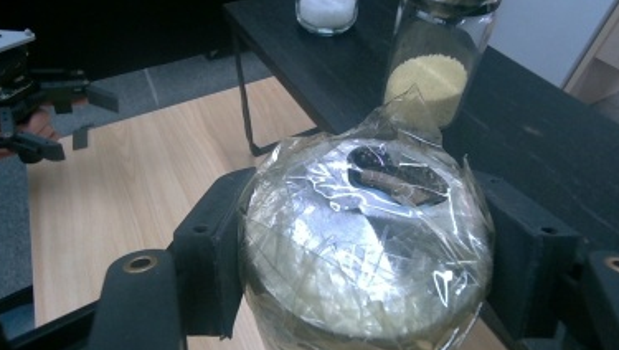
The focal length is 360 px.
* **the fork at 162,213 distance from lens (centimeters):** Fork not found.
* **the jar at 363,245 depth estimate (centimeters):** 7
